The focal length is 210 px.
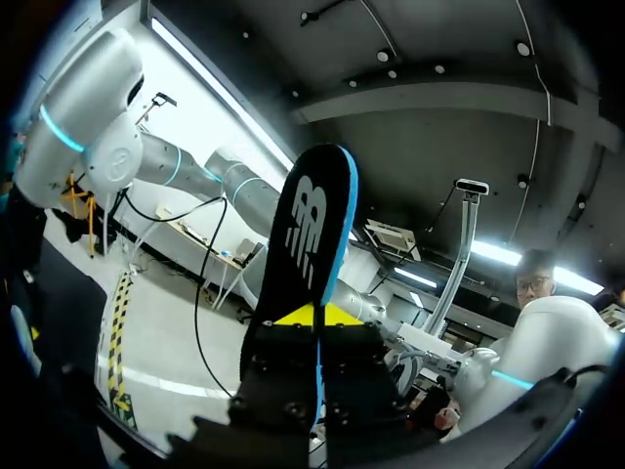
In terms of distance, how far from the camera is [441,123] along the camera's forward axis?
1.851m

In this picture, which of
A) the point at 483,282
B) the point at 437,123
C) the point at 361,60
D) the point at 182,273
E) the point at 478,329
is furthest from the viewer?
the point at 478,329

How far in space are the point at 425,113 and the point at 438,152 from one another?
1.943ft

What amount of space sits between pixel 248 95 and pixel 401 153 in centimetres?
237.9

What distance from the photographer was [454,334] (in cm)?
475.3

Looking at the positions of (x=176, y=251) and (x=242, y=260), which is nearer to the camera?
(x=176, y=251)

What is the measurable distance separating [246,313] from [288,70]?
12.590 feet

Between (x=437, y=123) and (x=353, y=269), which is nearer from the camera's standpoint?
(x=437, y=123)

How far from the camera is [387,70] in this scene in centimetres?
159.9

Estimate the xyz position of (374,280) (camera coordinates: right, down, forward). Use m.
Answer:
(1.599, 1.409, 5.448)

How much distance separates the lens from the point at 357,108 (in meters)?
1.996

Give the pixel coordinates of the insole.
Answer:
[296, 269]

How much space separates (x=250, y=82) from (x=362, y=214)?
3329mm

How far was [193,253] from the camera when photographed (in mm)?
2782

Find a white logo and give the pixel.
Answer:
(305, 227)

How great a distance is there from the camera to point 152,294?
5.440ft

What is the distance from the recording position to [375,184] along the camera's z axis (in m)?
3.706

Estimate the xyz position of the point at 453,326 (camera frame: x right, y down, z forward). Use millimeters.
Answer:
(4291, 3037, 4888)

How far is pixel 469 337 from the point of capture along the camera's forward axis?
4390mm
